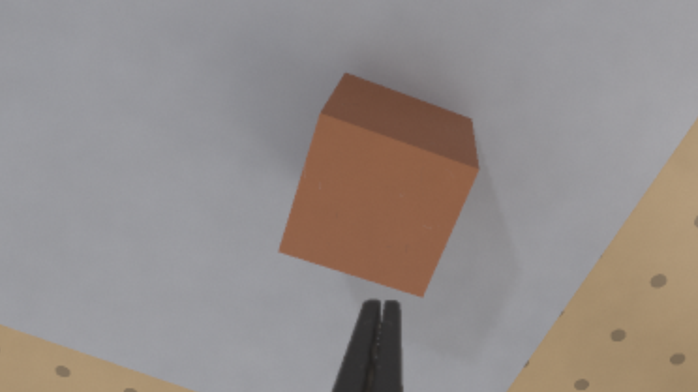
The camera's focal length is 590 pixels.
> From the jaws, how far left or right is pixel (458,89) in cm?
right: 1.7 centimetres
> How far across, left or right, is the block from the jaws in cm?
left: 0.8 centimetres
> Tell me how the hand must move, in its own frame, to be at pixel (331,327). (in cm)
left: 4.1 centimetres / down: 10.6 centimetres / forward: 12.5 centimetres
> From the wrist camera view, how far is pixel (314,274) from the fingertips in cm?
approximately 15.4 centimetres
